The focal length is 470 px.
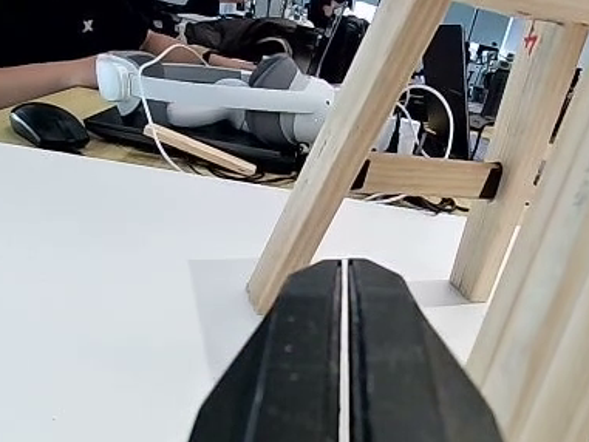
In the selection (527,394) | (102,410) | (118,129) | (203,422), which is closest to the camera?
(203,422)

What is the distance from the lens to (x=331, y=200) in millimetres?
260

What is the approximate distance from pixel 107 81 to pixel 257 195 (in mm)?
239

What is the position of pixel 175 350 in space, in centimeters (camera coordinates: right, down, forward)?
(-6.4, 7.1, 25.9)

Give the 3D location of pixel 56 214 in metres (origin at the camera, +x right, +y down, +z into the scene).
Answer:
(-0.183, -0.004, 0.390)

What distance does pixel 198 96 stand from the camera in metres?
0.585

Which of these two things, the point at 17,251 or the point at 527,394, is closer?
the point at 527,394

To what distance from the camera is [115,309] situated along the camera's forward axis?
0.936 ft

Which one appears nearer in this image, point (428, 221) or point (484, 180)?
point (484, 180)

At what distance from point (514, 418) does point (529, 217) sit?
0.200 ft

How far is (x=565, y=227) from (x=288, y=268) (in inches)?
6.48

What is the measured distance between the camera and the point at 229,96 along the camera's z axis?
584mm

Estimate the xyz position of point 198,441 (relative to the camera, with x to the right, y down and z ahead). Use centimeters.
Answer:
(-1.2, 2.9, 6.1)

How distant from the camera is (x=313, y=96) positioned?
0.600 metres

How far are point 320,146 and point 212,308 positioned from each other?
123mm

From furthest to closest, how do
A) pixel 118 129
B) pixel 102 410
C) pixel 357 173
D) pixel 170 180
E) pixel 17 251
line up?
pixel 118 129
pixel 170 180
pixel 17 251
pixel 357 173
pixel 102 410

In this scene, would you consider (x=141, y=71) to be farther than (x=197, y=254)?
Yes

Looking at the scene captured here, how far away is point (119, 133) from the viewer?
606mm

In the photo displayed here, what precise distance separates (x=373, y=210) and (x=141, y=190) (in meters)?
0.238

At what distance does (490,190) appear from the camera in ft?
1.029

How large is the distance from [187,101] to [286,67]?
0.131 m

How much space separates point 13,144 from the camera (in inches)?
21.44

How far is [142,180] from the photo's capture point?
0.491 meters
